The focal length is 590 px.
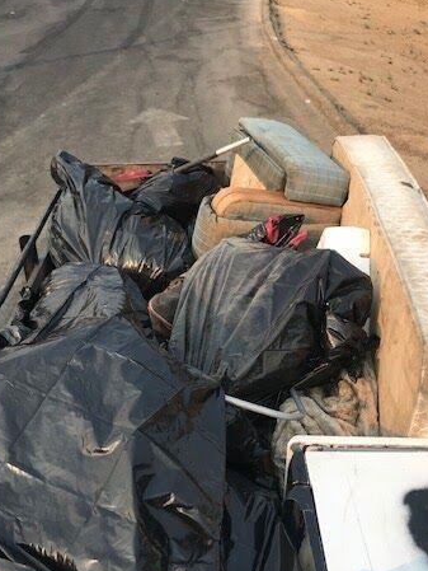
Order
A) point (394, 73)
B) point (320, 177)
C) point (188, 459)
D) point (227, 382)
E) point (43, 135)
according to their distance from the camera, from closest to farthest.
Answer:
point (188, 459)
point (227, 382)
point (320, 177)
point (43, 135)
point (394, 73)

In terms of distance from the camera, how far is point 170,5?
1385 cm

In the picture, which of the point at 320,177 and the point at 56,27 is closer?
the point at 320,177

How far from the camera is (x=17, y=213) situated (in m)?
5.40

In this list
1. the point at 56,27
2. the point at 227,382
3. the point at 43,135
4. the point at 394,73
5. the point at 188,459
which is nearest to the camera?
the point at 188,459

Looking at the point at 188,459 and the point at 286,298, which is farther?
the point at 286,298

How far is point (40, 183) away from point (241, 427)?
4.63 m

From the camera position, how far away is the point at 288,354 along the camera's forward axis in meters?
2.21

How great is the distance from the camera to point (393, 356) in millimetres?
2097

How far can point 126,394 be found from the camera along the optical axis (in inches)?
64.0

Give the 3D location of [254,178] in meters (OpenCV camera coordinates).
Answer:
(0.23, -0.61, 3.45)

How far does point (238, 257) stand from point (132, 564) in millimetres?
1438

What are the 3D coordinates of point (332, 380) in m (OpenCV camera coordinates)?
(0.48, 0.39, 2.38)

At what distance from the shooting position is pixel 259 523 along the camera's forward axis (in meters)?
1.71

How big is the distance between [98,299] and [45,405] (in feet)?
3.16

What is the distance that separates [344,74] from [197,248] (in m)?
6.91

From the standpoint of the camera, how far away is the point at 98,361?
5.63ft

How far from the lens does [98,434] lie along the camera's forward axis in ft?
5.07

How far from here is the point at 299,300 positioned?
2.25 meters

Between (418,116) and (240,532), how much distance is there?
719 centimetres

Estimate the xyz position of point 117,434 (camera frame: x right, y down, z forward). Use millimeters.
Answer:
(-255, 393, 1537)

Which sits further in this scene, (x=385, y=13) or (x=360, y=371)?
(x=385, y=13)

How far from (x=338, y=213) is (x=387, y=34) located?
10415 millimetres
